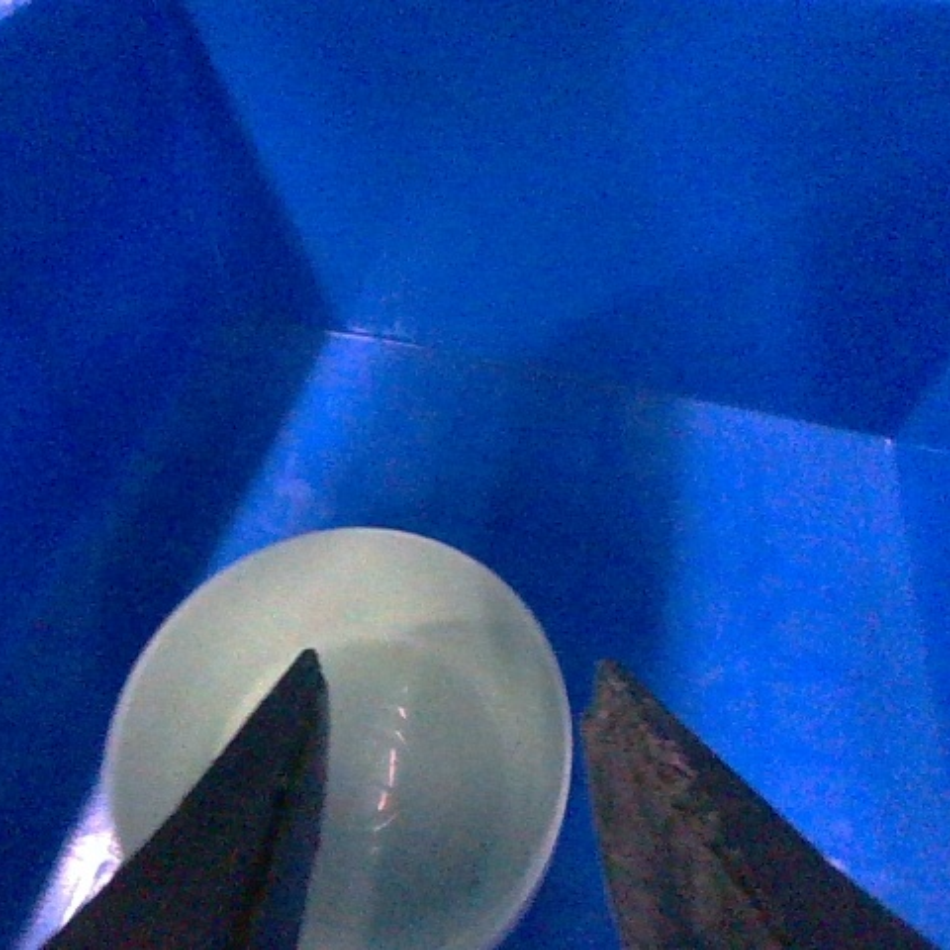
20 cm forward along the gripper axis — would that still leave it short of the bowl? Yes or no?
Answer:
no
